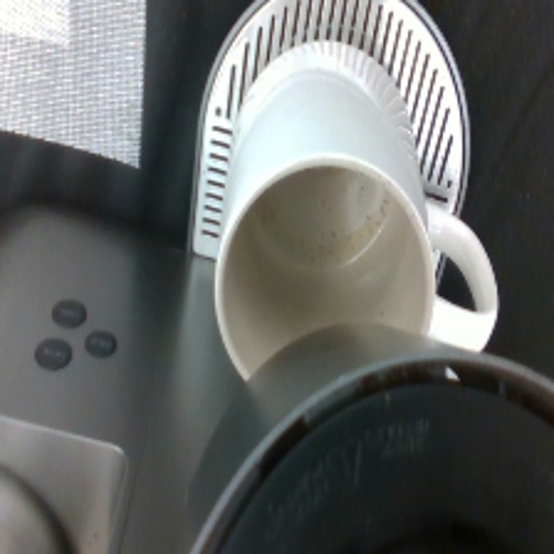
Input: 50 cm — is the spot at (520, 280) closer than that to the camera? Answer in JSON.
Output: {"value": true}
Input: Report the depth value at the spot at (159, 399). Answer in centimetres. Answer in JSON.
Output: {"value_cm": 29.0}
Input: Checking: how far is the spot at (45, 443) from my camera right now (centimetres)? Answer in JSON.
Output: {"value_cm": 26.9}
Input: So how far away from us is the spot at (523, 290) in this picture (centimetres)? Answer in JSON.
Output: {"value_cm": 38.6}
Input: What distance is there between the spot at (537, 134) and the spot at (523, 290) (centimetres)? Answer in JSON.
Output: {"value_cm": 7.0}
